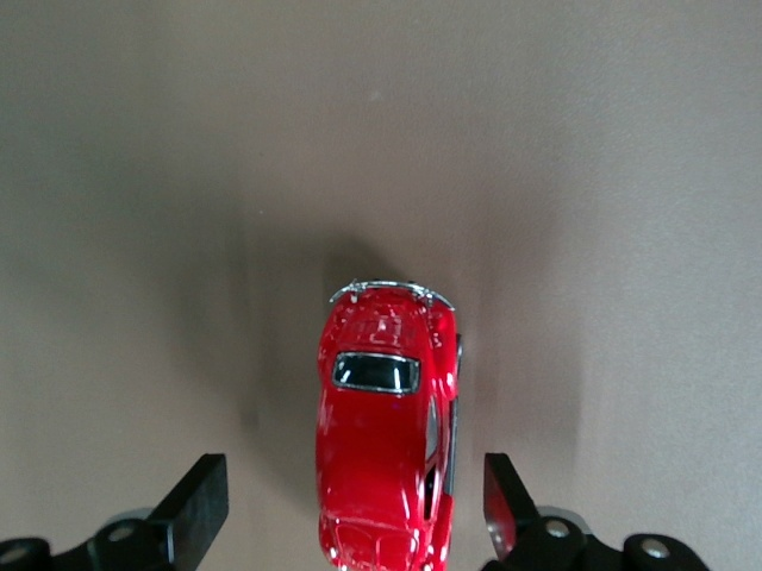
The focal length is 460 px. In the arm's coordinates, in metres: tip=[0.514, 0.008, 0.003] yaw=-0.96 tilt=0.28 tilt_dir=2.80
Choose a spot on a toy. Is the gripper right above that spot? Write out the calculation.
Toy: at (389, 342)
Where the gripper would land: (355, 465)
Gap right in the picture: about 0.016 m
Gap up in the picture: about 0.053 m
Picture right, in the arm's axes = (cos(yaw), sin(yaw)) = (cos(-0.96), sin(-0.96)) = (0.574, -0.819)
Picture up, in the arm's axes = (-sin(yaw), cos(yaw)) = (0.819, 0.574)
Move = gap right * picture right + gap up * picture up = 0.016 * (0.574, -0.819) + 0.053 * (0.819, 0.574) = (0.053, 0.017) m
Target = tip + move = (0.514, 0.008) + (0.053, 0.017) = (0.567, 0.025) m
Distance to move = sqrt(0.053^2 + 0.017^2) = 0.056 m
Lined up (within 0.02 m)? 0.056 >= 0.02, so no
